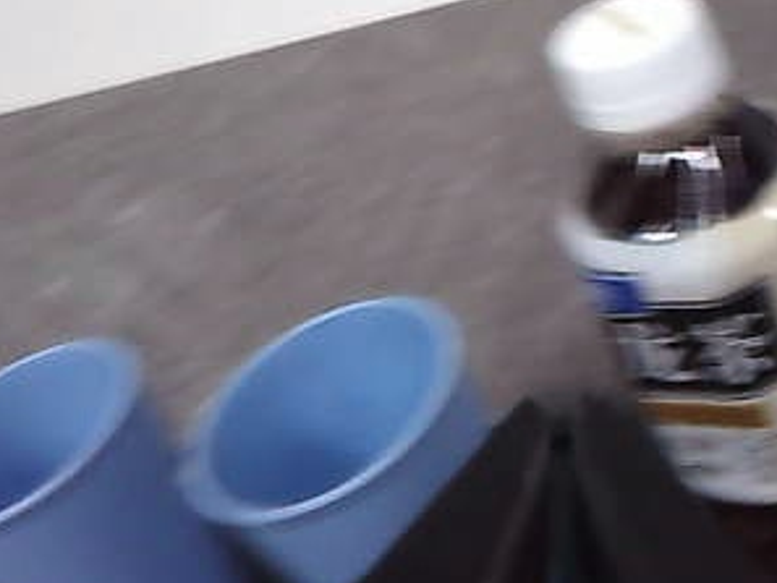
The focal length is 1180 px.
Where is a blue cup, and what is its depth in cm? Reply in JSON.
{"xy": [105, 555], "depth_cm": 36.7}
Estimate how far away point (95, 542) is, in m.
0.363
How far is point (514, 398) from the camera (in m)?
0.471
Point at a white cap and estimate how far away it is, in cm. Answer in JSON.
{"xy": [634, 58], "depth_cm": 23.5}
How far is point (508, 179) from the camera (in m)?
0.606
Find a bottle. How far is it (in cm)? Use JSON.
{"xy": [705, 233], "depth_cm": 23.6}
